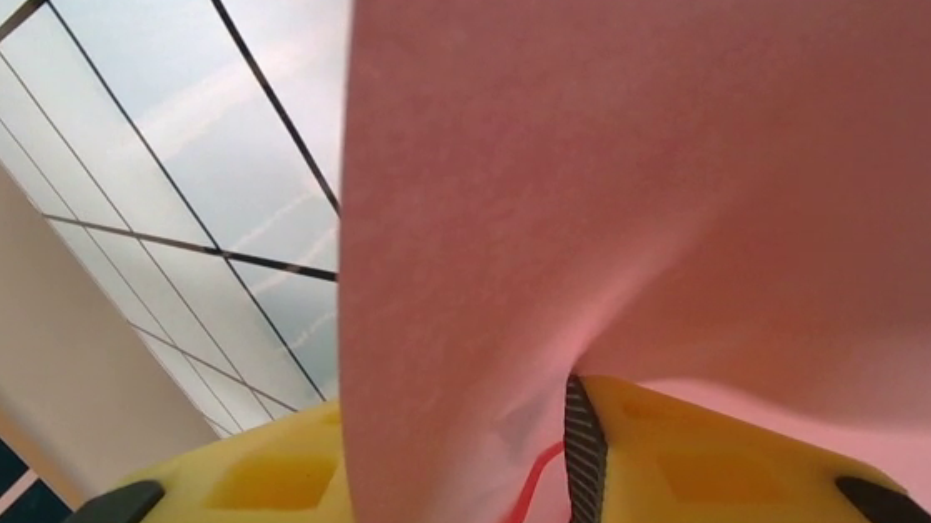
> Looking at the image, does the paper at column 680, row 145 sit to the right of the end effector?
yes
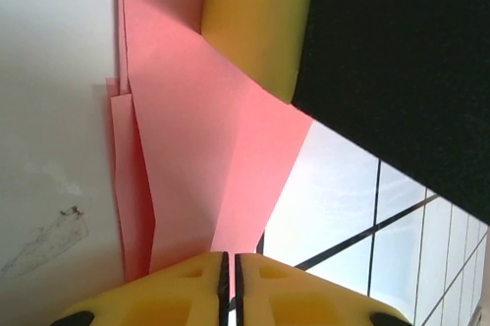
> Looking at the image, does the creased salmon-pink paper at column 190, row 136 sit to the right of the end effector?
no
